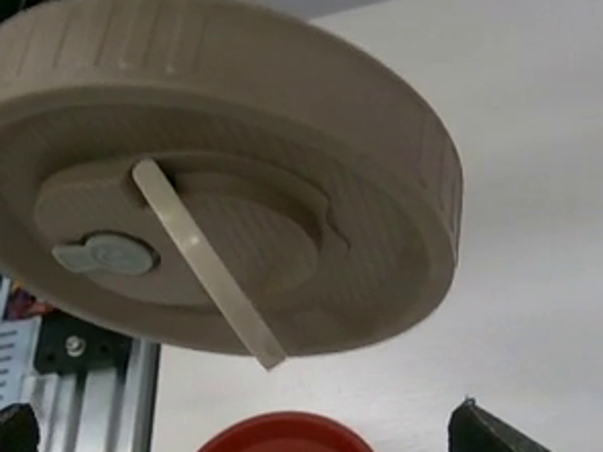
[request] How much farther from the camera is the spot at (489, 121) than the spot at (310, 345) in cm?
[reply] 39.6
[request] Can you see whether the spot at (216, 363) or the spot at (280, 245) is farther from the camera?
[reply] spot at (216, 363)
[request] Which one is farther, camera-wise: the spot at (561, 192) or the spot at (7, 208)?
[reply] spot at (561, 192)
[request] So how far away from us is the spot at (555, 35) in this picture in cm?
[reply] 63.3
